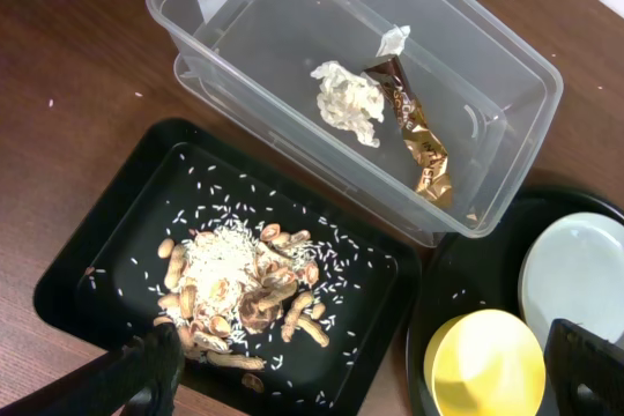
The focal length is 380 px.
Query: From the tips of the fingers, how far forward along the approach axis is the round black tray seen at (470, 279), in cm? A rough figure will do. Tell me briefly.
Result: 26 centimetres from the fingertips.
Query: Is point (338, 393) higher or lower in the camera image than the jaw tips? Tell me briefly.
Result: Point (338, 393) is lower in the camera image.
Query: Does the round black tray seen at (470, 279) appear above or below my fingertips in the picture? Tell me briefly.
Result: In the picture, the round black tray seen at (470, 279) is above the fingertips.
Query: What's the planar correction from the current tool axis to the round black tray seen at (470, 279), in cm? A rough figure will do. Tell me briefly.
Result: Move 11 centimetres right and 18 centimetres down.
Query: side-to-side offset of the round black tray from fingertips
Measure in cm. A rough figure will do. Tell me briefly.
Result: That's 11 centimetres right.
